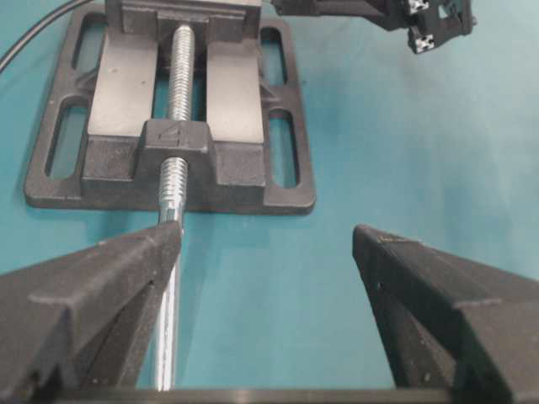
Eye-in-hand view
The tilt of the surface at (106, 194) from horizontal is 88 degrees.
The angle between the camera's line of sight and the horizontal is 51 degrees.
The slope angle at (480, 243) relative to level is 0 degrees.
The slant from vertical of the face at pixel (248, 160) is 86 degrees.
